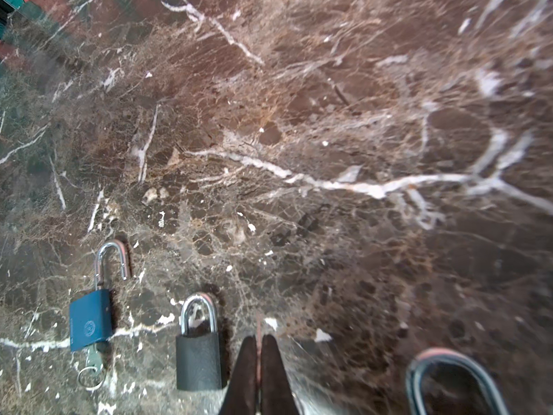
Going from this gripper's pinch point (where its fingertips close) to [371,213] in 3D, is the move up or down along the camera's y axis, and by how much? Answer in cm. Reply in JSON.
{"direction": "up", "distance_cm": 5.0}

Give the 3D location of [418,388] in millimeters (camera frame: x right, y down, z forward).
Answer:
(59, 70, 100)

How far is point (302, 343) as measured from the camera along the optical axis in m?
0.125

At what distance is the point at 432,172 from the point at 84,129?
0.326 m

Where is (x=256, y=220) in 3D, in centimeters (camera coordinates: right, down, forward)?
(-1.4, 0.8, 15.0)

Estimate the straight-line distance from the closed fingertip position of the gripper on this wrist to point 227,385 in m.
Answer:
0.062

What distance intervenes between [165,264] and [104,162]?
0.133 m

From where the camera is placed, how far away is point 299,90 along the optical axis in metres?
0.163

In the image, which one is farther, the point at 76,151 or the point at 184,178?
the point at 76,151

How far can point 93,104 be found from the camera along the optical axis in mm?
251

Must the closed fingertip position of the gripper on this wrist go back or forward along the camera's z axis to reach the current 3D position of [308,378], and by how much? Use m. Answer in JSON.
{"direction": "forward", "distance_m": 0.028}

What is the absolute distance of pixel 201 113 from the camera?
0.620 feet

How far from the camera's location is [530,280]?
0.104 metres

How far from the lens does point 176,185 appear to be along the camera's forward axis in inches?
7.11

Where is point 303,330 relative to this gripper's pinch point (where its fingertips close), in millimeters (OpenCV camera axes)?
(24, 9, 34)

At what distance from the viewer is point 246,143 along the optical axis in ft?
0.549

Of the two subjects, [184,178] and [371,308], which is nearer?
[371,308]

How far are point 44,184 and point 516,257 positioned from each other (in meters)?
0.406

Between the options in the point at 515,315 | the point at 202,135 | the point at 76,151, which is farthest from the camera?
the point at 76,151

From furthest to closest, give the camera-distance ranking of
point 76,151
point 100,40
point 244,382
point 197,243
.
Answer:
point 100,40 → point 76,151 → point 197,243 → point 244,382

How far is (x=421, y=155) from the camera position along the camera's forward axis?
0.421 feet

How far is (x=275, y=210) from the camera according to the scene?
0.484ft

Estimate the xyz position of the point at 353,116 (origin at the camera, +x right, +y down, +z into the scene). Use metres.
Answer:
(0.045, -0.050, 0.145)

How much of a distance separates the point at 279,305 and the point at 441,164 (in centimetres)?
10.9

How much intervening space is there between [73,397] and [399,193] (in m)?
0.273

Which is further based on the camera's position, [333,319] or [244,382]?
[333,319]

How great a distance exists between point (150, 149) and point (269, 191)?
0.125m
